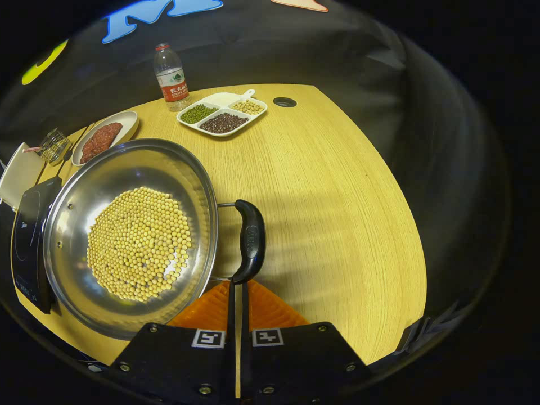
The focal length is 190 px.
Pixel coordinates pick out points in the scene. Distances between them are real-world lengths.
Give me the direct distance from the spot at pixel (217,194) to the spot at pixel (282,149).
132 millimetres.
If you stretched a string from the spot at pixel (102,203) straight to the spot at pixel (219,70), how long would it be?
479 millimetres.
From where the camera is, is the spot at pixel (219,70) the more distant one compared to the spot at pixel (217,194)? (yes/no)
Yes.
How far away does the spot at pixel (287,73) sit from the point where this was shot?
405 millimetres.
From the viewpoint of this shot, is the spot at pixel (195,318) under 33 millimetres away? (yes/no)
No.
